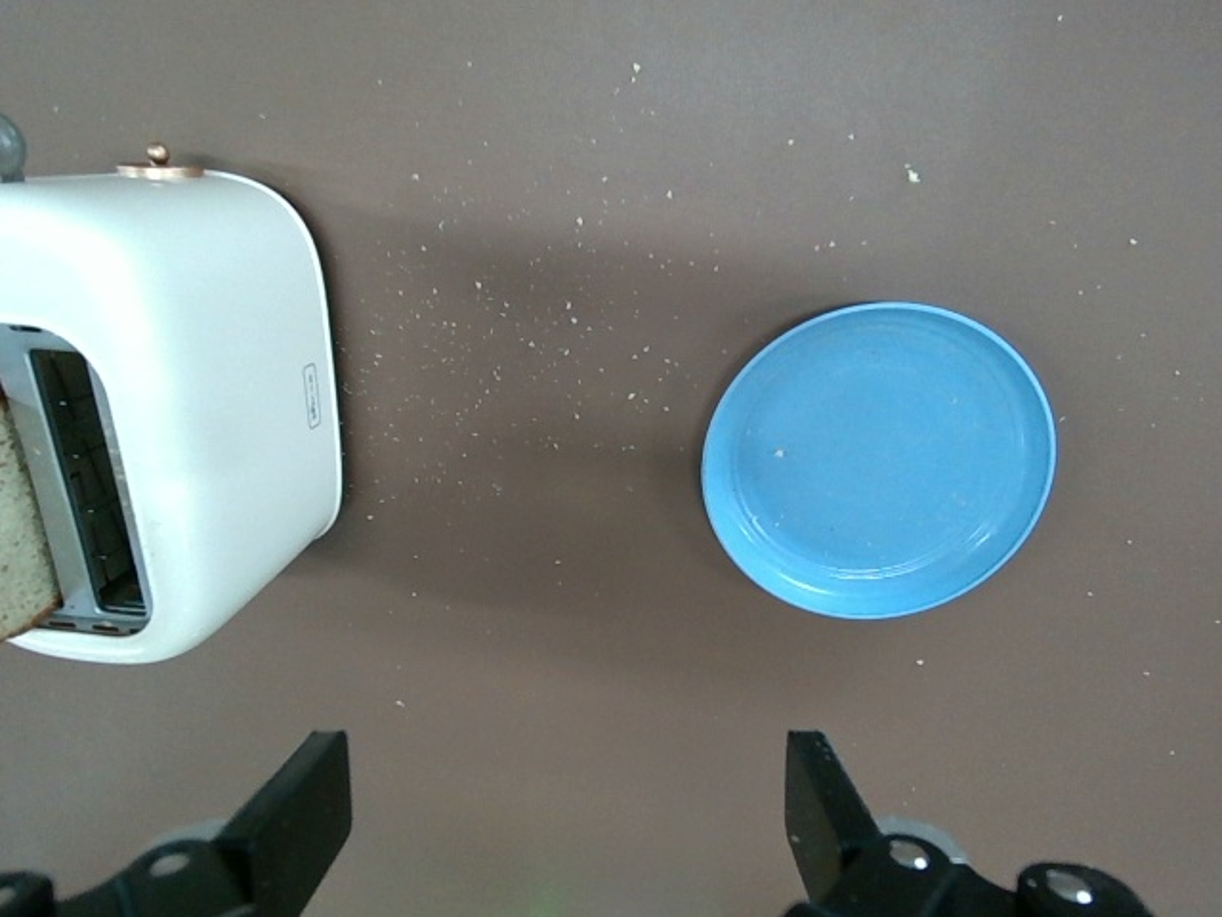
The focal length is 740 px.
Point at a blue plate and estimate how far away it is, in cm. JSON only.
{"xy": [881, 461], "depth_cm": 44.1}
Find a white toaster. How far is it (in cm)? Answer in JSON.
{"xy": [189, 363], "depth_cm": 31.6}
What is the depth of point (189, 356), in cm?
31.6
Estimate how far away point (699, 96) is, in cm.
38.2
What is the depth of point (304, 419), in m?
0.418
